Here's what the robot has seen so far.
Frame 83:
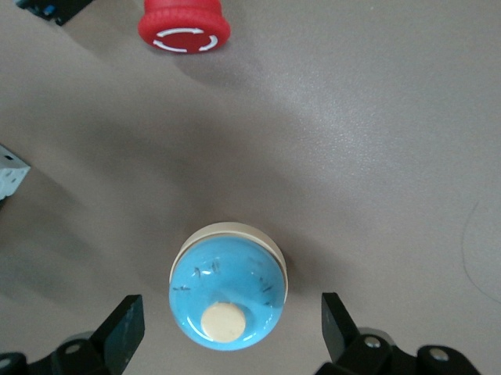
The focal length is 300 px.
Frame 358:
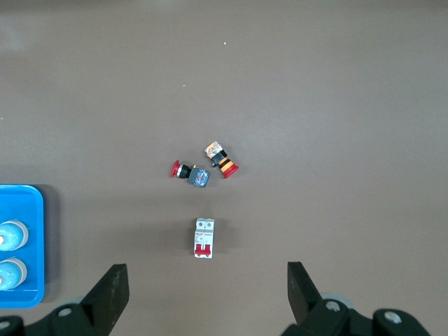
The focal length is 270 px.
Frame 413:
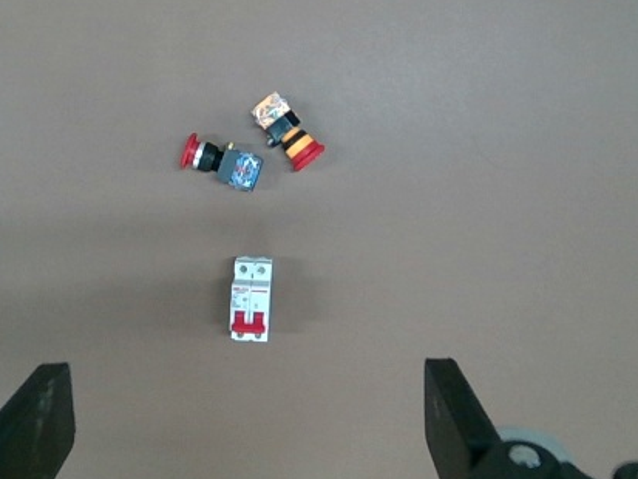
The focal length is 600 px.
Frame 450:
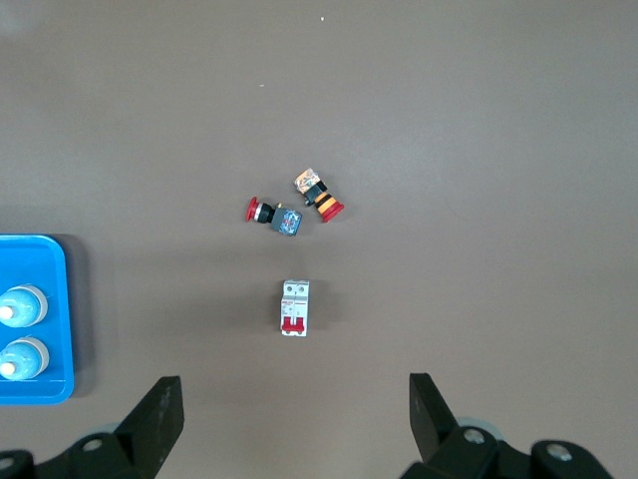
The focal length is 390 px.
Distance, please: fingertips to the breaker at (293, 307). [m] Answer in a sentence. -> That's about 0.373 meters.
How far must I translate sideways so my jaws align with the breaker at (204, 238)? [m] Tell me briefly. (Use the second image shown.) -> 0.027 meters to the left or so.
